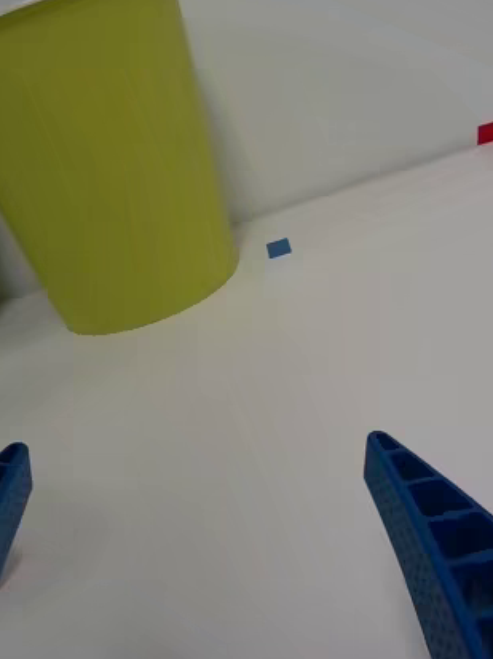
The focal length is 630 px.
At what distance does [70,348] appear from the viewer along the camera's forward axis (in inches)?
18.42

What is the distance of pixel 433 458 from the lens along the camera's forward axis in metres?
0.260

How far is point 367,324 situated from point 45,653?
0.233 meters

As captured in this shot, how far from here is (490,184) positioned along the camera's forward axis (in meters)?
0.513

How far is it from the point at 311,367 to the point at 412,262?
0.128 metres

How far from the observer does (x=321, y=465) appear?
276 millimetres

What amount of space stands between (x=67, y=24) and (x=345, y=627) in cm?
34.6

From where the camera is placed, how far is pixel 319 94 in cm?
57.7

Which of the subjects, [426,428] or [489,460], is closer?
[489,460]

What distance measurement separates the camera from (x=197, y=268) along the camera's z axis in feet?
1.532

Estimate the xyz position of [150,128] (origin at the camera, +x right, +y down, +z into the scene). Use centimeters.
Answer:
(-6.5, -13.7, 41.1)

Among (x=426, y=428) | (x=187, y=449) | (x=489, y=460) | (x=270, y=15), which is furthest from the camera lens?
(x=270, y=15)

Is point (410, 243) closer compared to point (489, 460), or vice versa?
point (489, 460)

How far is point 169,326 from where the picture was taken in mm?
450

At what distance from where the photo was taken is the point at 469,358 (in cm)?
31.3

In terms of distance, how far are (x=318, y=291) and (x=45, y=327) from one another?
24.0cm

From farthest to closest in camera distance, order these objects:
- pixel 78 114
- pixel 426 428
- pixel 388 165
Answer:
pixel 388 165
pixel 78 114
pixel 426 428

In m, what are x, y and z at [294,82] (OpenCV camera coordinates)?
(0.045, -0.230, 0.569)

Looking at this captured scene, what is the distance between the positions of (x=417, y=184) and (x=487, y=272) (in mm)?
203

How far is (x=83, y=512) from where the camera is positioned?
29.3 cm

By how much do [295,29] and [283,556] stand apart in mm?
469

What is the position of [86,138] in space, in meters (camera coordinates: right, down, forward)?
(-0.104, -0.125, 0.394)
